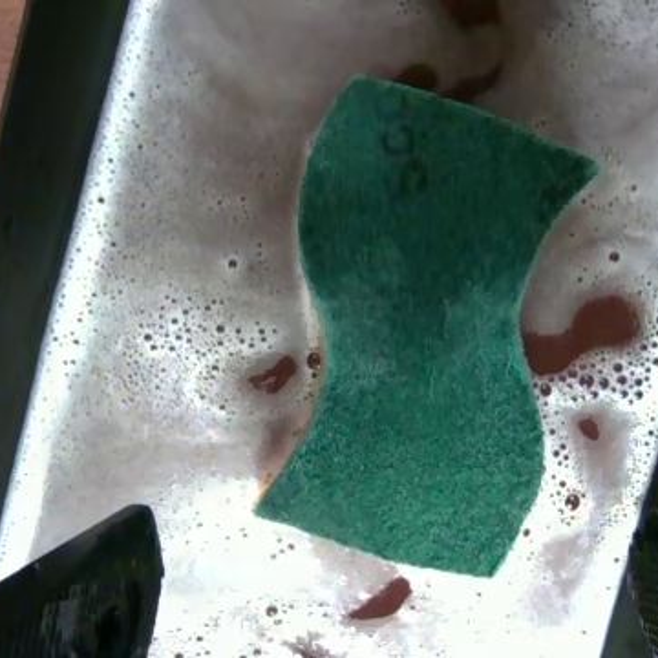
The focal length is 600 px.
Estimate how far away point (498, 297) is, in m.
0.15
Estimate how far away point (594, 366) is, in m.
0.17
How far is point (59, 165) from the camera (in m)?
0.15
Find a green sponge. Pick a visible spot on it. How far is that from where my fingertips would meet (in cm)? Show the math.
Where the fingertips would meet: pixel (390, 540), depth ≈ 9.5 cm
Green sponge: pixel (439, 191), depth ≈ 14.2 cm
Ahead = object depth - fingertip depth = 14.2 - 9.5 = 4.7 cm
Right of the fingertips ≈ 1.1 cm
Down from the fingertips ≈ -6.7 cm
Total distance = sqrt(ahead^2 + right^2 + down^2) = sqrt(4.7^2 + 1.1^2 + (-6.7)^2) = 8.3 cm
